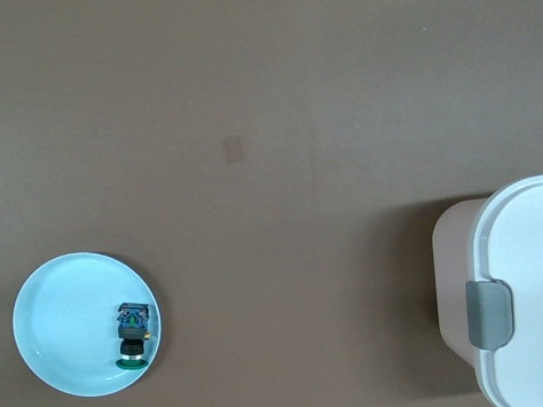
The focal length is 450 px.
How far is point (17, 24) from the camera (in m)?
0.517
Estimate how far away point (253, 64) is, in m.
0.521
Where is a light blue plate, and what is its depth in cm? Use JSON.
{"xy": [68, 300], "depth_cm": 56.1}
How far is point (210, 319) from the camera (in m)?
0.566
